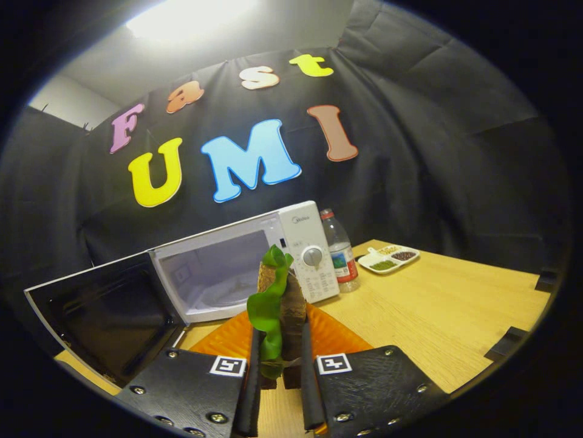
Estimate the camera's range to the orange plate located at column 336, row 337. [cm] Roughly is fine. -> 8 cm from the camera.
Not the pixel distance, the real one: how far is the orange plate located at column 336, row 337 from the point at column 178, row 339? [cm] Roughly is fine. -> I'd say 41 cm.
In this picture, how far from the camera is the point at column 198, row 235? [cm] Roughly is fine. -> Close to 38 cm.
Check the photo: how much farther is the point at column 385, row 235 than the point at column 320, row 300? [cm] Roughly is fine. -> 37 cm farther.
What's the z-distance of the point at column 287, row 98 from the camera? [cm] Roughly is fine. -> It's 74 cm away.
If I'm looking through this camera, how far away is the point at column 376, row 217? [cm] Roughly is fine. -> 77 cm, roughly.
